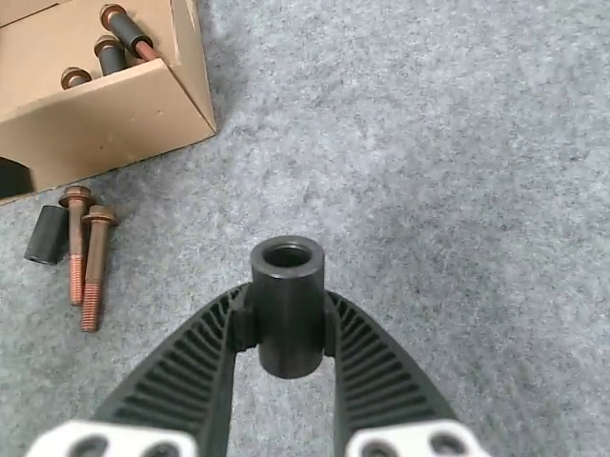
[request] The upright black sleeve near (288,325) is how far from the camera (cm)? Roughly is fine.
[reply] 11
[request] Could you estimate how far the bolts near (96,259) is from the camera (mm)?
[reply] 254
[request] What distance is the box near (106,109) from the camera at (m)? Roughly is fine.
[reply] 0.24
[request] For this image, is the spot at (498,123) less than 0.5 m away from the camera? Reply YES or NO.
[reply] YES.
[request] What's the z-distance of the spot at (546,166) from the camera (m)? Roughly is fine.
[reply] 0.24
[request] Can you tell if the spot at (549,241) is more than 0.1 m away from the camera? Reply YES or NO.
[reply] YES.
